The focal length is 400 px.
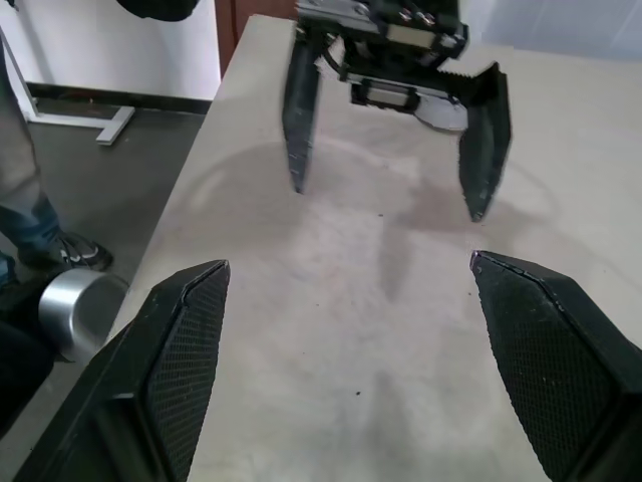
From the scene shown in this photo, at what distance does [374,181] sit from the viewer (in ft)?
1.001

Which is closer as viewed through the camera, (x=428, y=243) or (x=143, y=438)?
(x=143, y=438)

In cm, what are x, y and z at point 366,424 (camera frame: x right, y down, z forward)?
(2.4, 8.6, 18.4)

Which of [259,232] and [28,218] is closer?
[259,232]

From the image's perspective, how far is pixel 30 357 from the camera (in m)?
0.313

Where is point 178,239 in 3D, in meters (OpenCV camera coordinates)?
(-0.087, -0.001, 0.251)

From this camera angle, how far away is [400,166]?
1.052 feet

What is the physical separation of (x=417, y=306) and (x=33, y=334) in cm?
30.9

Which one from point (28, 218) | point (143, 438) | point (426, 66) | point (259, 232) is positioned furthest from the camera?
point (28, 218)

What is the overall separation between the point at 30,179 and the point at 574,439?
1088 mm

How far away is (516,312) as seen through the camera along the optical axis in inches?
3.25

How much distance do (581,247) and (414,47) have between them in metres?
0.197

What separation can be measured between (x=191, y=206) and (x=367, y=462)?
191 millimetres

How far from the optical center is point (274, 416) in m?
0.182

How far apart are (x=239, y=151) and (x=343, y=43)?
0.156 m

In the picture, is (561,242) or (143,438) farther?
(561,242)

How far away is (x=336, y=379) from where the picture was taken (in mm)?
197

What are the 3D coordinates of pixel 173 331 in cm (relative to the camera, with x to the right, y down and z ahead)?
(-2.4, 1.6, 6.7)

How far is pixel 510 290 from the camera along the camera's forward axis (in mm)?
85

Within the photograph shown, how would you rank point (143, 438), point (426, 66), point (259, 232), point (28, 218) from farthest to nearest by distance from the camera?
point (28, 218) > point (259, 232) > point (426, 66) > point (143, 438)

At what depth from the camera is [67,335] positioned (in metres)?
0.323

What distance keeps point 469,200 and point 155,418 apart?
0.555 feet

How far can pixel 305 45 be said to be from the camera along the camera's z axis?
0.585 feet
